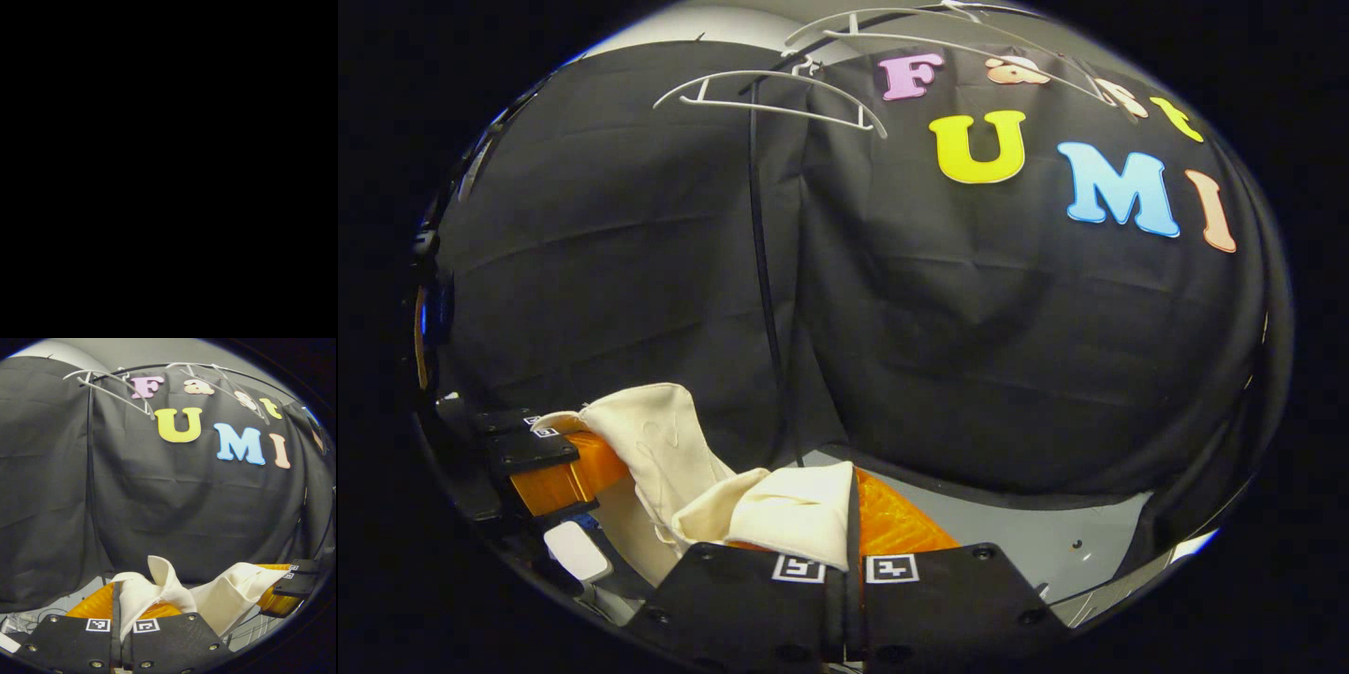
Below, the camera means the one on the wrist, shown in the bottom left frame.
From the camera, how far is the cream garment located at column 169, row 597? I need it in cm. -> Around 9.4 cm.
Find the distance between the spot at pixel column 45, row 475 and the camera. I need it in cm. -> Around 53.3 cm.
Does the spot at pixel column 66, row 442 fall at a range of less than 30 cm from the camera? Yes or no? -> No.
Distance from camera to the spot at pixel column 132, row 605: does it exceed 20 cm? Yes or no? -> No.
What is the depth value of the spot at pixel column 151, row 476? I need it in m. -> Around 0.822 m.
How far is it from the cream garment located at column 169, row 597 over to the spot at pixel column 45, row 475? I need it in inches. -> Around 30.9 in.
